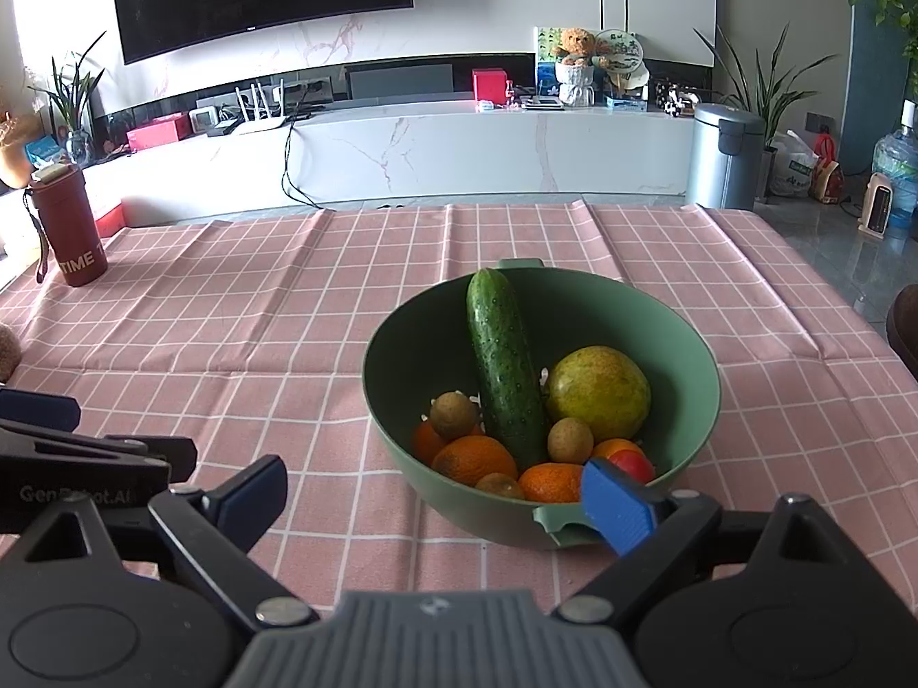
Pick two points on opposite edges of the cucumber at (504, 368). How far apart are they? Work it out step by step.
True size ≈ 3.6 cm
Endpoints: (478, 373), (537, 363)
Size in the image = √((537 − 478)² + (373 − 363)²) = 60 px
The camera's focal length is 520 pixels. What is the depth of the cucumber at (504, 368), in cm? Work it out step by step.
Distance = focal length × true size ÷ size in the image = 520 × 3.6 ÷ 60 = 31.2 cm
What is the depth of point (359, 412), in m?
0.354
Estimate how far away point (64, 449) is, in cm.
11.3
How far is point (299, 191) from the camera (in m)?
1.792
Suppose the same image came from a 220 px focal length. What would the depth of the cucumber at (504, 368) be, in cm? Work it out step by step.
Distance = focal length × true size ÷ size in the image = 220 × 3.6 ÷ 60 = 13.2 cm
